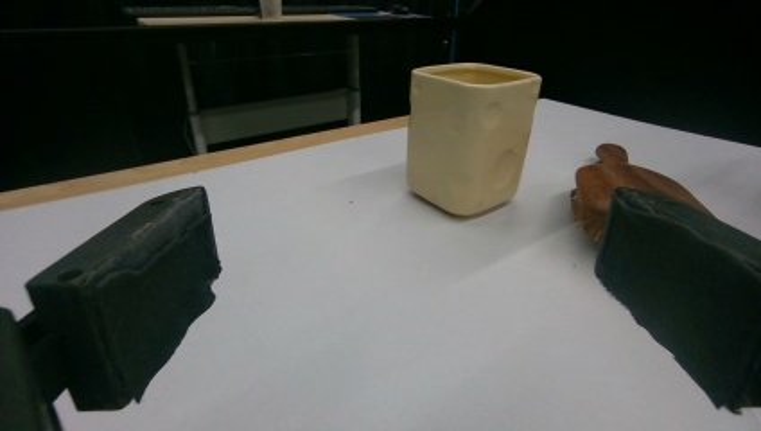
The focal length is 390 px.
- Determine the physical width of the cup. (in m) Roughly is fine.
- 0.10 m
- Estimate the camera's range to the cup. (in m) Roughly is fine.
- 0.29 m
- What's the spatial distance between the cup @ (x=471, y=137) and the brush @ (x=603, y=178)? (in m) Roughly is fine.
- 0.11 m
